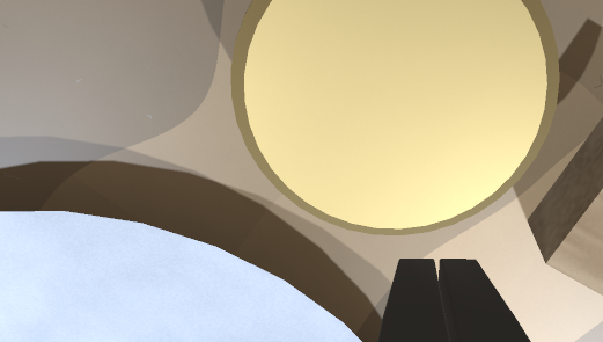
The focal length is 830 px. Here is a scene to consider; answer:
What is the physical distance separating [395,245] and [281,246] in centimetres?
3.6

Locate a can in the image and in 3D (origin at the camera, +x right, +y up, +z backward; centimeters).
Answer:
(395, 74), at (2.4, 2.4, -20.7)

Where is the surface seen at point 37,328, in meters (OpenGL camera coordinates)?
(-0.086, -0.051, -0.277)

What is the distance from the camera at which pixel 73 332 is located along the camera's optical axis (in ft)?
0.910

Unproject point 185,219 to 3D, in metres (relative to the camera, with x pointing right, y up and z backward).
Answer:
(-0.037, -0.015, -0.265)

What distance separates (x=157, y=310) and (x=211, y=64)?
8.0cm

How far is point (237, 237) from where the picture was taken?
10.49 inches

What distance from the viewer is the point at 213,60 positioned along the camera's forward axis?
0.245 meters

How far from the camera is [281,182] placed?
0.221m

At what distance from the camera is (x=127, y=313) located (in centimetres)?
26.9

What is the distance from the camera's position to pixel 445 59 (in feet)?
0.671

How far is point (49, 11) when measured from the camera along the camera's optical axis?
9.57 inches

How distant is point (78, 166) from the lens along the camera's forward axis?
0.856 feet
